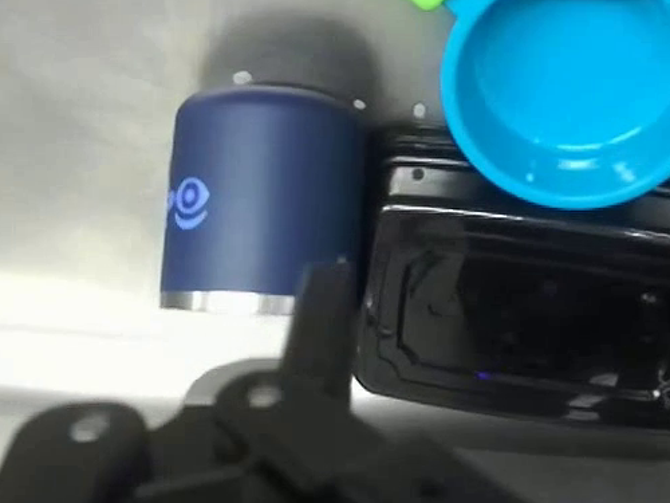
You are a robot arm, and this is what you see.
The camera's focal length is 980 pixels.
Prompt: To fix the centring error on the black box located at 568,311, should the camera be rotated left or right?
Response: Right.

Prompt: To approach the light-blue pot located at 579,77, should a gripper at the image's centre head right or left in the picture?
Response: Right.

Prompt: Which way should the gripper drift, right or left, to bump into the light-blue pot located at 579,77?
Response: Right.

